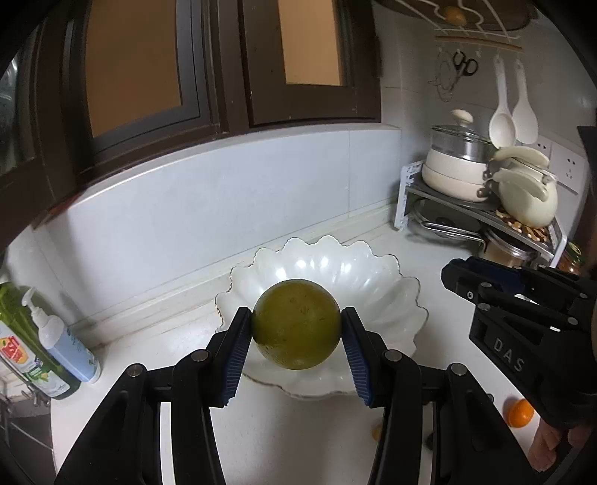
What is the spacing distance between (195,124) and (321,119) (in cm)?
25.8

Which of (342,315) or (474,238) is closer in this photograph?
(342,315)

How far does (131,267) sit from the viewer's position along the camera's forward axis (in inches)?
11.67

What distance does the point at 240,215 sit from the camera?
36.5 centimetres

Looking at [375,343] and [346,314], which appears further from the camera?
[346,314]

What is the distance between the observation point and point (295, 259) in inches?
15.69

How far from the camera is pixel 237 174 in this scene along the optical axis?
0.33 m

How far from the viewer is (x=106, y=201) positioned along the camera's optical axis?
0.762ft

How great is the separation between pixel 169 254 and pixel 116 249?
0.09m

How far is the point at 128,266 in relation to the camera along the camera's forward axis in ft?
0.96

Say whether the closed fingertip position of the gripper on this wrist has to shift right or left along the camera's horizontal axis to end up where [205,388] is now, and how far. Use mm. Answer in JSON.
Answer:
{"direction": "left", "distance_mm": 29}

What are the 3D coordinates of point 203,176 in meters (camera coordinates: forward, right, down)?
(0.300, -0.134, -0.112)

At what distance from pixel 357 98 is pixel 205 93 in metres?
0.34

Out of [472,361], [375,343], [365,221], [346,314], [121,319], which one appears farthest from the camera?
[365,221]

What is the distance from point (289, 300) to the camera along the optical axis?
10.0 cm

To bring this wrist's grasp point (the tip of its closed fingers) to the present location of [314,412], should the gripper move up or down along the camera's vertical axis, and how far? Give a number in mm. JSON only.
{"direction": "down", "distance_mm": 154}

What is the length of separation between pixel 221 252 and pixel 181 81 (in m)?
0.35

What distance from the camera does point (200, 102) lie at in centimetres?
34.8

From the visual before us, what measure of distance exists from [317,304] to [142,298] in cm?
36.0

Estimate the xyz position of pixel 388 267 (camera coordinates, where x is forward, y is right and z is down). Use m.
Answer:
(0.342, 0.148, 0.022)

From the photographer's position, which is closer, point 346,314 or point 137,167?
point 346,314

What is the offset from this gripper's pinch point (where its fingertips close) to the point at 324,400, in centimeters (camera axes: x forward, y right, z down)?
(10.7, 3.5, 14.4)

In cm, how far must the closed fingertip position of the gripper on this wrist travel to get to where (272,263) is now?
25.9

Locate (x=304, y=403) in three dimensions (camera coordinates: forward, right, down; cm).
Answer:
(23.6, 1.0, 18.2)

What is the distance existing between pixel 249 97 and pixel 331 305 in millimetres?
387

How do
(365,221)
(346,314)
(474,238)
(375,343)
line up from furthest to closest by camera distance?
1. (365,221)
2. (474,238)
3. (346,314)
4. (375,343)

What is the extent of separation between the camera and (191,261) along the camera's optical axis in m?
0.35
